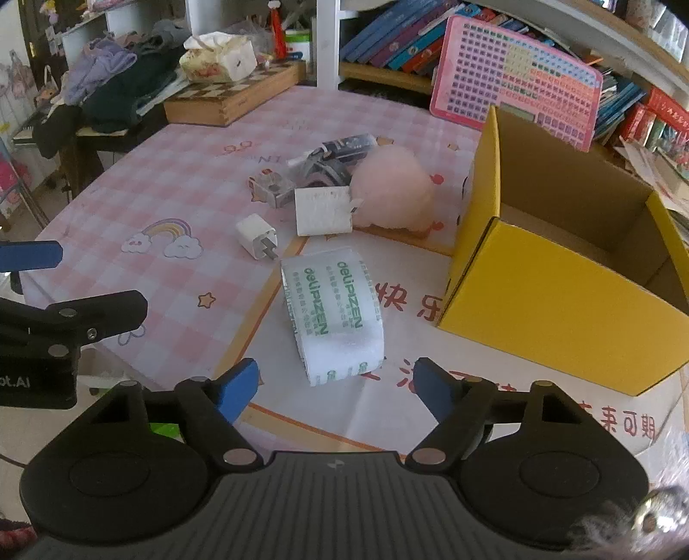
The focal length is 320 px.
Quick sanity check: the tape roll near (332, 315) more than 6.8 centimetres out from the camera?
=> yes
What's the z-distance of the yellow box near (560, 297) from the camera in cm?
=> ~16.7 centimetres
Check whether the spot at pixel (378, 43) lies at a greater depth than the spot at pixel (273, 193).
=> yes
